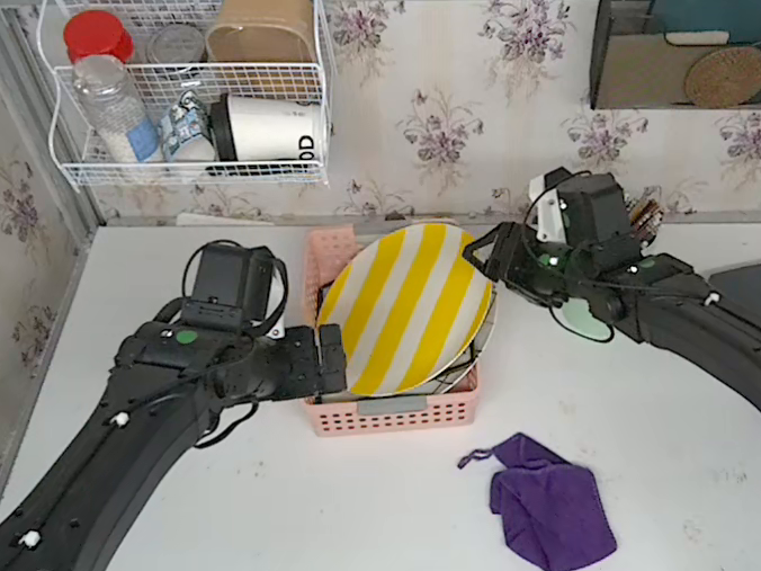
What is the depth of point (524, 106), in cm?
113.7
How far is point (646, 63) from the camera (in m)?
0.965
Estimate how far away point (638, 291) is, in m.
0.730
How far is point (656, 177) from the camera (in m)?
1.228
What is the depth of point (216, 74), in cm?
94.5
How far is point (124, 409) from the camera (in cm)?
54.1
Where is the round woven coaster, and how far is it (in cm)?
(718, 77), 99.1 cm
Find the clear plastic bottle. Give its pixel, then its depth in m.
(107, 101), 0.876 m
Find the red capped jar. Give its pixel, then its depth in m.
(86, 34), 0.933 m
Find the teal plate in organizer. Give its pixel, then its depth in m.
(700, 3), 0.939 m
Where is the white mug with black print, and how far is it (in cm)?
(241, 126), 95.0 cm
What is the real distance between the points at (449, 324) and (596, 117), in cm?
38.9
